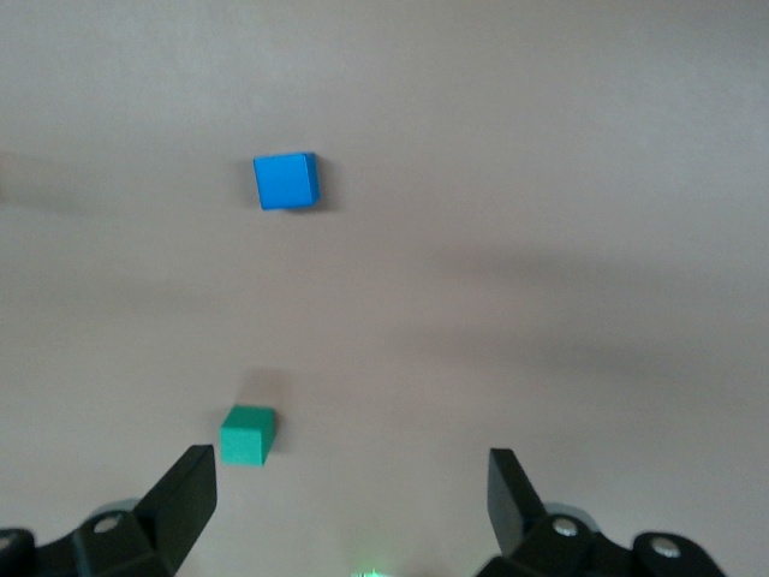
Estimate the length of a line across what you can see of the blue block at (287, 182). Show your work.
True size ≈ 4.8 cm
Opposite edges: (284, 155), (290, 208)
Apparent size = √((290 - 284)² + (208 - 155)²) = 53 px
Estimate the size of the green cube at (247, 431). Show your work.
True size ≈ 6.6 cm
Opposite edges: (245, 464), (249, 406)
Apparent size = √((249 - 245)² + (464 - 406)²) = 58 px
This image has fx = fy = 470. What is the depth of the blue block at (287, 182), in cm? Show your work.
Depth = focal length · true size / apparent size = 470 · 4.8 / 53 = 42.6 cm
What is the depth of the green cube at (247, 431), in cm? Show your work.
Depth = focal length · true size / apparent size = 470 · 6.6 / 58 = 53.5 cm
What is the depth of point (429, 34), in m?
0.436
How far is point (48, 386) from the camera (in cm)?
56.2
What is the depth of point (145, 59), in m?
0.446
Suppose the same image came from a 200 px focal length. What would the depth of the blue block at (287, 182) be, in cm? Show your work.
Depth = focal length · true size / apparent size = 200 · 4.8 / 53 = 18.1 cm
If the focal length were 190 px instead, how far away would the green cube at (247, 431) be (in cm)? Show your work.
Depth = focal length · true size / apparent size = 190 · 6.6 / 58 = 21.6 cm
